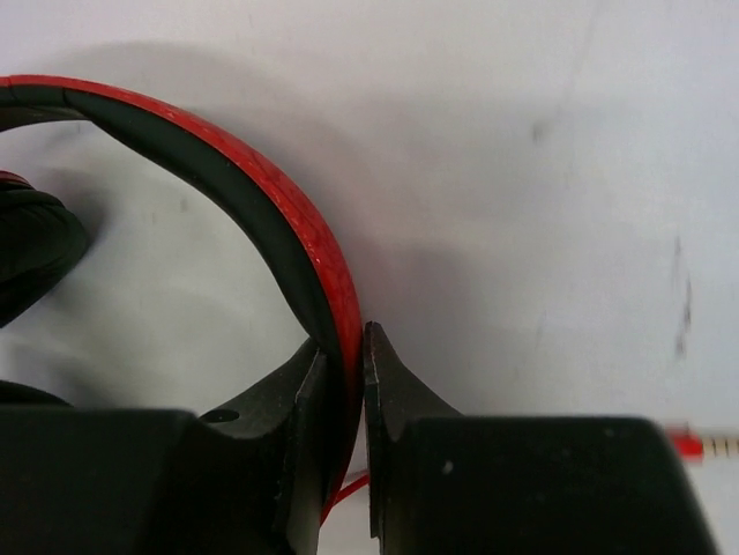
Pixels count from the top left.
Say how far point <158, 382> is from point <531, 94>. (Unit: metres) Just the number.
0.173
How far does point <441, 338> lie from the point of view of this shot in metres? Just the number.
0.148
How much distance separates the camera from point <531, 94> in metres? Just the number.
0.127
Point <445, 34> closer than point <158, 382>? True or false?
True.
is point <319, 374> further away than 0.2 meters from cam
True or false?
False.
the depth at point <239, 202> in metres? Just the number.
0.111
distance point <445, 34> and point <640, 229>
(Unit: metres) Just the number.
0.079
How far away from the viewer does point <640, 229> sit in metres? Just the number.
0.126
